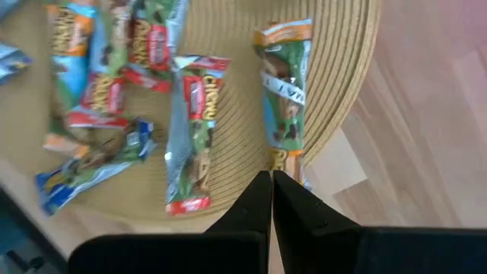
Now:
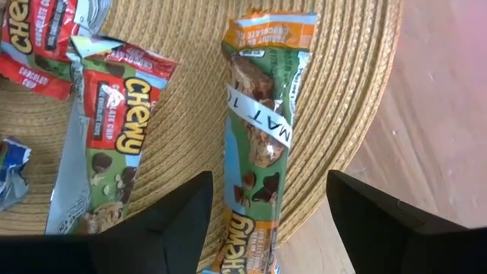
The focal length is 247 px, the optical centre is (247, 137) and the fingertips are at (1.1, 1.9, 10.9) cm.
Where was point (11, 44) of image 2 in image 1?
[136, 64]
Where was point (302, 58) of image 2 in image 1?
[307, 46]
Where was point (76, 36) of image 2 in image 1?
[175, 57]
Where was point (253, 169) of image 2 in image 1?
[283, 121]
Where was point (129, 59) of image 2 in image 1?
[202, 63]
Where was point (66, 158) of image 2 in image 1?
[174, 126]
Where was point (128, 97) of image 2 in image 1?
[206, 87]
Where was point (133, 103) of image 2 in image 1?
[208, 91]
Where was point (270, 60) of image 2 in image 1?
[285, 51]
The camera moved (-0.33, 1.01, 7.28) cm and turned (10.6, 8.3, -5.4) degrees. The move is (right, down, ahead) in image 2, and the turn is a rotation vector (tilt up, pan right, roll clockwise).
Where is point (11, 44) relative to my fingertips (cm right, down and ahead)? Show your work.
Same point in image 1: (136, 64)
Lens distortion: small
Corrected for the turn = (136, 64) rotated by (-10.6, -8.3, 5.4) degrees = (101, 96)
Shift in x = 101 − 11 = 90 px
Pixels from centre = 101 − 247 = -146 px
Depth = (focal length × move right − pixels from centre × move ahead) / shift = (247 × (-0.33) − (-146) × 7.28) / 90 = (-81.51 − (-1062.88)) / 90 = 981.37 / 90 = 10.9 cm
Right of the camera = (x − centre x) × depth / focal length = (11 − 247) × 10.9 / 247 = -10.4 cm
Down from the camera = (y − centre y) × depth / focal length = (44 − 137) × 10.9 / 247 = -4.1 cm
From the fingertips = (right, down, depth) − fingertips = (-10.4, -4.1, 10.9) − (1.1, 1.9, 10.9) = (-11.5, -6.0, 0.0) cm
Is that point where the fingertips would close? no
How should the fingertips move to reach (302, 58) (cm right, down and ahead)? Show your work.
Same point in image 1: (307, 46)
Lens distortion: small
Corrected for the turn = (307, 46) rotated by (-10.6, -8.3, 5.4) degrees = (274, 101)
Shift in y = 101 − 58 = 43 px
Pixels from centre = 101 − 137 = -36 px
Depth = (focal length × move down − pixels from centre × move ahead) / shift = (247 × 1.01 − (-36) × 7.28) / 43 = (249.47 − (-262.08)) / 43 = 511.55 / 43 = 11.9 cm
Right of the camera = (x − centre x) × depth / focal length = (302 − 247) × 11.9 / 247 = 2.6 cm
Down from the camera = (y − centre y) × depth / focal length = (58 − 137) × 11.9 / 247 = -3.8 cm
From the fingertips = (right, down, depth) − fingertips = (2.6, -3.8, 11.9) − (1.1, 1.9, 10.9) = (1.5, -5.7, 1.0) cm
Is that point where the fingertips would close? no
